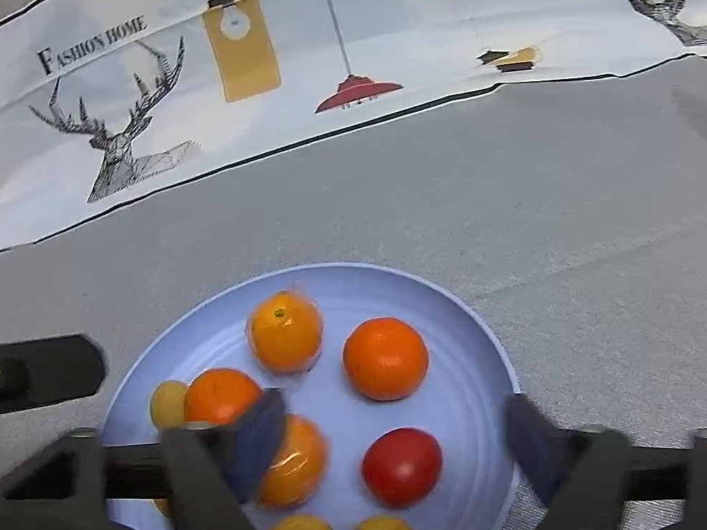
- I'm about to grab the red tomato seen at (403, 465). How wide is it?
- Approximately 0.033 metres
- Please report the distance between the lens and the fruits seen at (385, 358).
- Approximately 0.224 metres
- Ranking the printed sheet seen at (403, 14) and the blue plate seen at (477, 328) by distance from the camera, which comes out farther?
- The printed sheet
